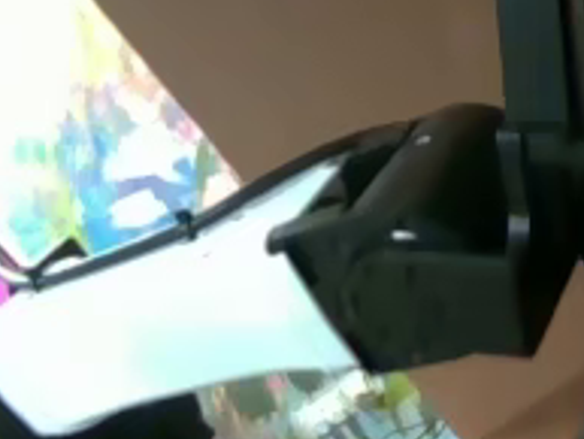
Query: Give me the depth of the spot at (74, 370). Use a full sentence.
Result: The photo places the spot at (74, 370) at a depth of 39.7 cm.
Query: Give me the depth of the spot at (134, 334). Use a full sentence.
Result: The photo places the spot at (134, 334) at a depth of 36.9 cm.
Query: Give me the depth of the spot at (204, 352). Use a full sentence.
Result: The photo places the spot at (204, 352) at a depth of 35.3 cm.
